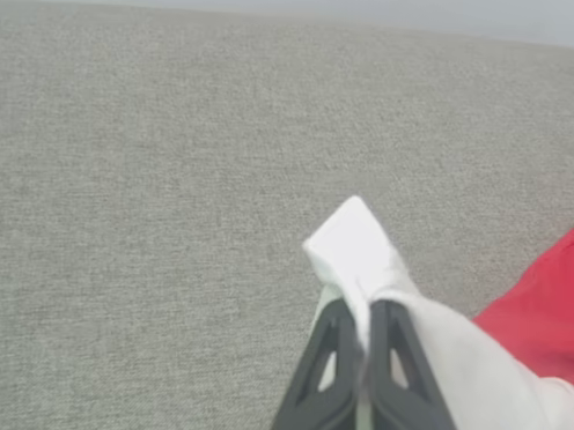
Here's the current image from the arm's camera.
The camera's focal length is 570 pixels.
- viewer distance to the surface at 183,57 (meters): 0.37
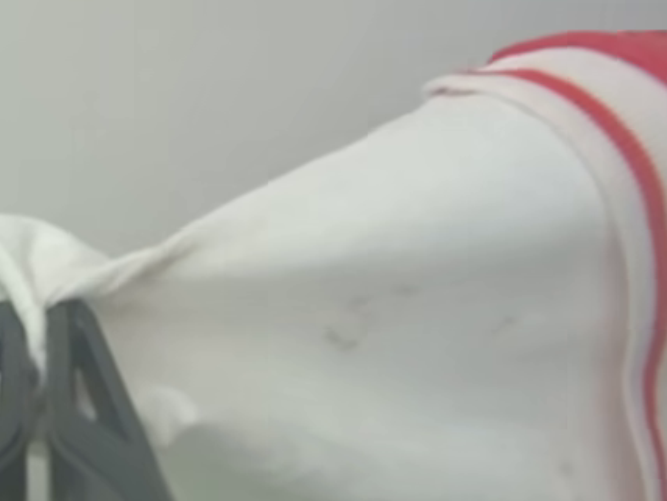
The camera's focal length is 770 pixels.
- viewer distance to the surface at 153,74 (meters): 0.59
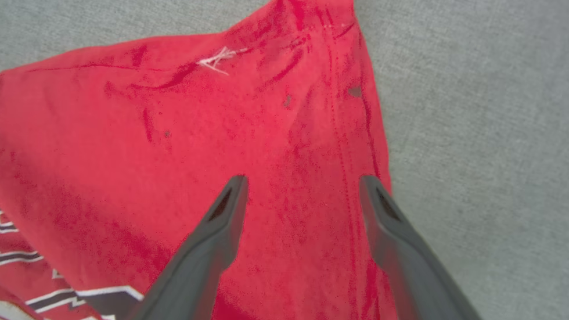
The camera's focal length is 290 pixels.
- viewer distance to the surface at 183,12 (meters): 0.16
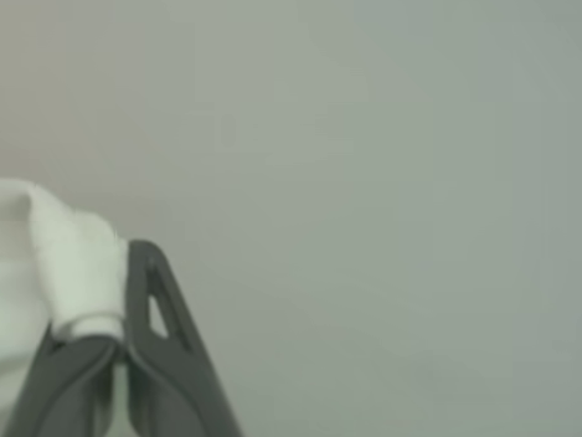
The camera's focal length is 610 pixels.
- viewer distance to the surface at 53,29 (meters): 0.27
